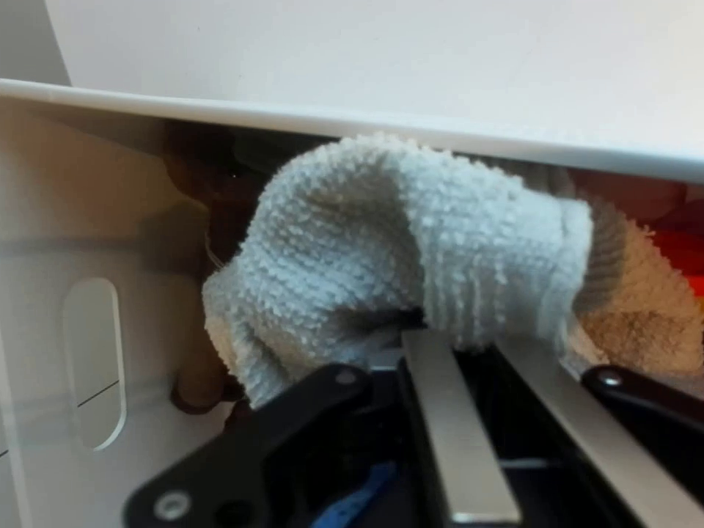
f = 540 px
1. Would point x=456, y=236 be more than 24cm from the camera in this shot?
No
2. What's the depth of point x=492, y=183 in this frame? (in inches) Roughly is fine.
5in
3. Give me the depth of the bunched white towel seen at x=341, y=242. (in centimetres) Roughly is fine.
15cm
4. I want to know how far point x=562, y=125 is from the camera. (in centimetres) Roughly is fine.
26cm
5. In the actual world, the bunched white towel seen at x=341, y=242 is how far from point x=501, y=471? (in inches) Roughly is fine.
3in
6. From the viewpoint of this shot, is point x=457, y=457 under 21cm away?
Yes
